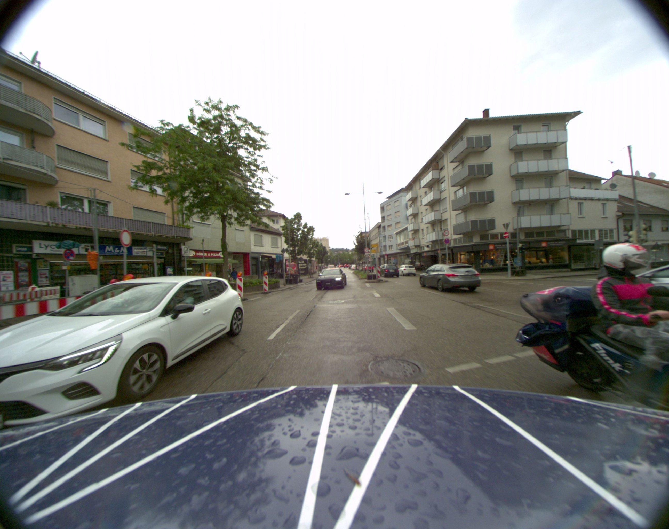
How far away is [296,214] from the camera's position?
26.2 meters

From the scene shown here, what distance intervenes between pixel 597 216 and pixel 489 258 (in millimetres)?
12151

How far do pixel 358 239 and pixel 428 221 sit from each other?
1076 cm

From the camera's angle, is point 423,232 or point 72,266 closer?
point 72,266

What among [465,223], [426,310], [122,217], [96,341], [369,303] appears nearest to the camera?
[96,341]

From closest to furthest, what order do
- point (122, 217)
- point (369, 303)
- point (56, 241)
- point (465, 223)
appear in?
point (369, 303), point (56, 241), point (122, 217), point (465, 223)

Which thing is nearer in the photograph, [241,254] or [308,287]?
[308,287]

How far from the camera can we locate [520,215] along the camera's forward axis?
70.1ft

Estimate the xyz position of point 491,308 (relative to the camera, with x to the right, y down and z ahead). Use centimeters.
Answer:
(246, 65, 372)

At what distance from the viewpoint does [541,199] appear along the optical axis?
23.6 metres

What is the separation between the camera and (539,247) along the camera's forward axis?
78.5 ft

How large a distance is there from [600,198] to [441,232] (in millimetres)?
16367

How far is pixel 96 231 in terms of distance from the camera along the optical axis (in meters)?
14.0

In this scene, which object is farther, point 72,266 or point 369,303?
point 72,266

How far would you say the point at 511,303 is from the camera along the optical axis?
11.5 ft

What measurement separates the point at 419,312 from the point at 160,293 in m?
7.16

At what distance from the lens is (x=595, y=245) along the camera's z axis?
77.3ft

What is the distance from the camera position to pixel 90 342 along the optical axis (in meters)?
2.64

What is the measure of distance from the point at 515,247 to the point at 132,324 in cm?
2969

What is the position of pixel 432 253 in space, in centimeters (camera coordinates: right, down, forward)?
(1261, -180, 3078)

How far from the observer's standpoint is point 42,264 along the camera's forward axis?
13240mm

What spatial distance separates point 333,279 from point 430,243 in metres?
25.5

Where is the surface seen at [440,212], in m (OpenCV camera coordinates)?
(14.27, -7.41, 31.88)
